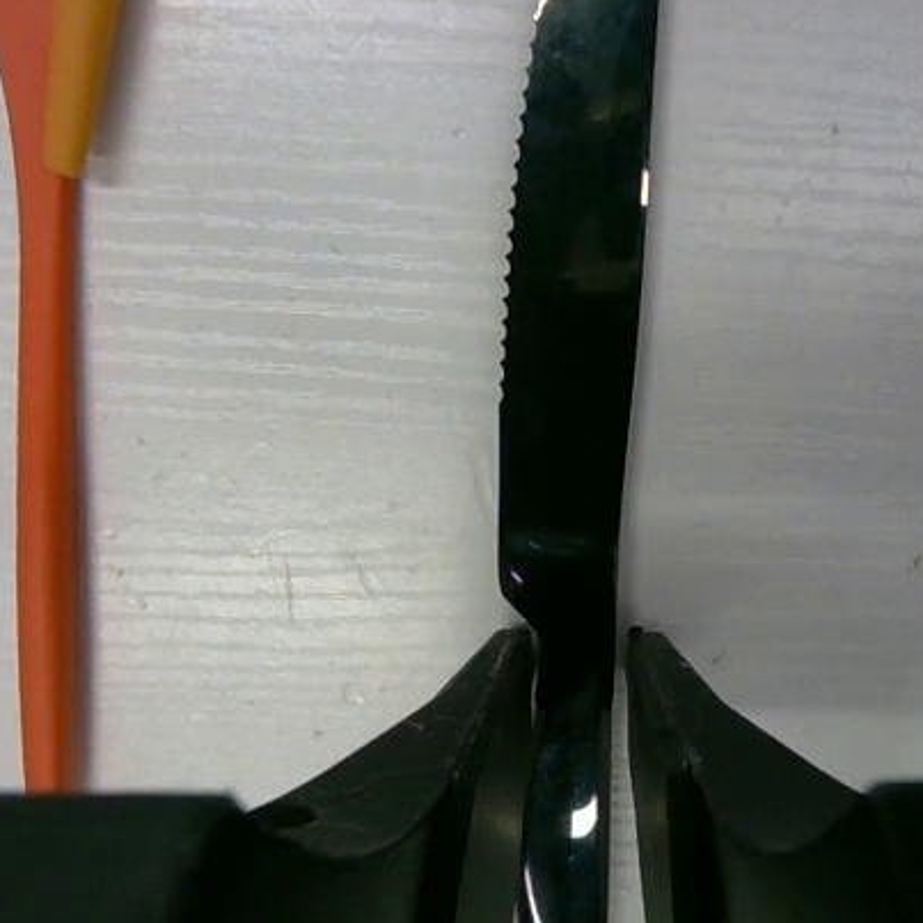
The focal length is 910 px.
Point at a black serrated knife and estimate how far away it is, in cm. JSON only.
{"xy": [580, 193], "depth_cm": 12.3}
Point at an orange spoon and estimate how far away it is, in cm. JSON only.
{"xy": [46, 708], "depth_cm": 15.2}
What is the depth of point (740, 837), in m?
0.067
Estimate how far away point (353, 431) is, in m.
0.137
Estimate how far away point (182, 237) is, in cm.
12.7
